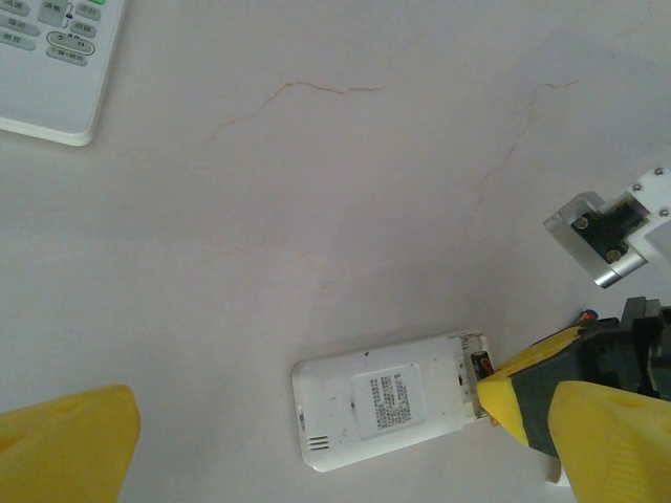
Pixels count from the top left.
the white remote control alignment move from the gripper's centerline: Left 131 millimetres / up 77 millimetres.
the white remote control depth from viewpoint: 188 millimetres.
